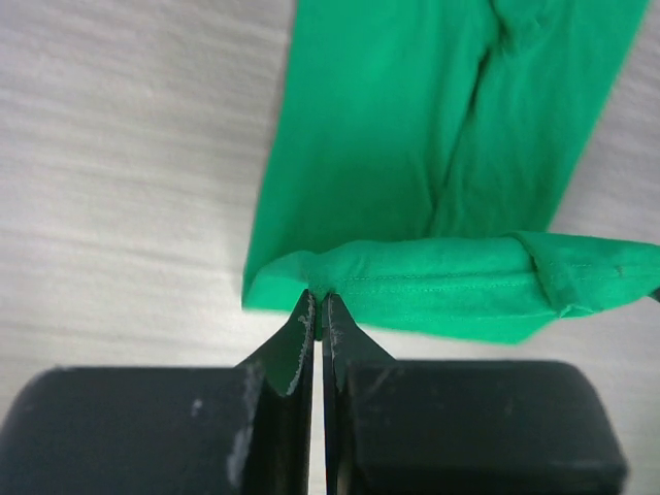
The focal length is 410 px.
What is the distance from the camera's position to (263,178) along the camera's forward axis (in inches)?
10.12

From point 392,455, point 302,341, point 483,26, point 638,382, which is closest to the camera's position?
point 392,455

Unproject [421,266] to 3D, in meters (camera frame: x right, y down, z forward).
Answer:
(0.039, 0.007, 0.174)

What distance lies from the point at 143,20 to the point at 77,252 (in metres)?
0.144

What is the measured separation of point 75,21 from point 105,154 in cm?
6.9

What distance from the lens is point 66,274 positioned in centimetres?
25.8

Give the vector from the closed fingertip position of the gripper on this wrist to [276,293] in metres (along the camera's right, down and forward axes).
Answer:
(-0.034, 0.012, 0.129)

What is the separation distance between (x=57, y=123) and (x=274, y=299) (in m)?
0.167

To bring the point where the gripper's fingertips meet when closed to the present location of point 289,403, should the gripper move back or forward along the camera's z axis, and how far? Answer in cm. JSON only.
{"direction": "back", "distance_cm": 10.4}

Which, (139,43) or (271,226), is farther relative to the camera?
(271,226)

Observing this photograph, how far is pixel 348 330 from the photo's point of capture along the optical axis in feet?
0.340

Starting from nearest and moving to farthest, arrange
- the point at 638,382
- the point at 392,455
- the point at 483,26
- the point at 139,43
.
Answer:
the point at 392,455, the point at 139,43, the point at 483,26, the point at 638,382

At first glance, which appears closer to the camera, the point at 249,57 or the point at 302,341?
the point at 302,341

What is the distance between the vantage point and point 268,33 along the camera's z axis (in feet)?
0.752

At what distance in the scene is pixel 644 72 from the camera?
0.276 m

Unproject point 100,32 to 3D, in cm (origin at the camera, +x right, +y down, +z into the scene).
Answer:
(-12.4, -11.7, 21.5)

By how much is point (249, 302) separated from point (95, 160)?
0.429 feet

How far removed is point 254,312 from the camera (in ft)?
0.955

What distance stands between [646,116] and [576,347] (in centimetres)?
19.6

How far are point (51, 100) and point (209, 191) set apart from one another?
9.7 cm

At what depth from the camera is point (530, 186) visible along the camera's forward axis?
28.7 cm

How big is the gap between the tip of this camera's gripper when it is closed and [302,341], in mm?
55

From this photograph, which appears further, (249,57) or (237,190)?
(237,190)

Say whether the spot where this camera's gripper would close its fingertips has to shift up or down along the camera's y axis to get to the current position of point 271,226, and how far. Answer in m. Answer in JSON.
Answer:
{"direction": "up", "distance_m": 0.034}

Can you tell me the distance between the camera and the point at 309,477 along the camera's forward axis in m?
0.072

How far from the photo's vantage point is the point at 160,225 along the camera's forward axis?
0.845 feet

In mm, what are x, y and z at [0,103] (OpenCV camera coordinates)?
(-181, -80, 219)
